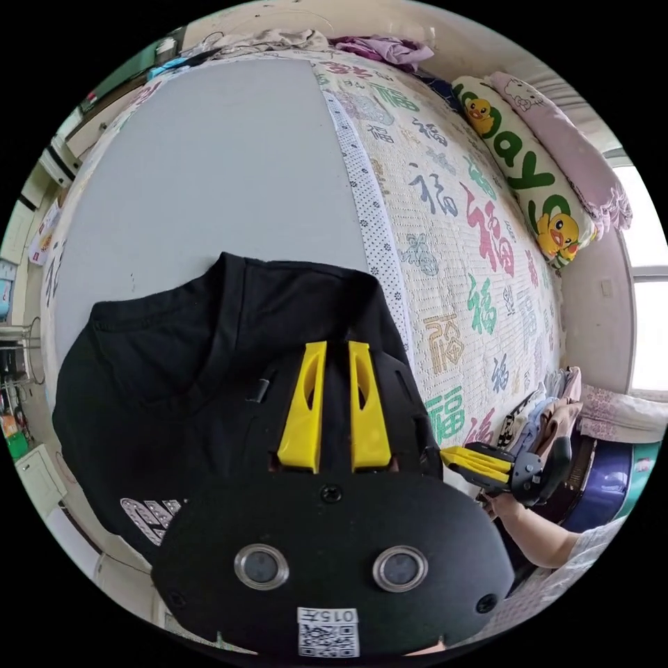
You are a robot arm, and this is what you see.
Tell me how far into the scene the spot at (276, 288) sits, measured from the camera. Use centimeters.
about 18.0 centimeters
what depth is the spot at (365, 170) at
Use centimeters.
about 23.0 centimeters
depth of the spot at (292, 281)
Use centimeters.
about 18.5 centimeters
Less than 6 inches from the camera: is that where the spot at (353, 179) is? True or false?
false
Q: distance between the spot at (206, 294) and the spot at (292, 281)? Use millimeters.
about 87 millimeters
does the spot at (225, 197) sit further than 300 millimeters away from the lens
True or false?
false
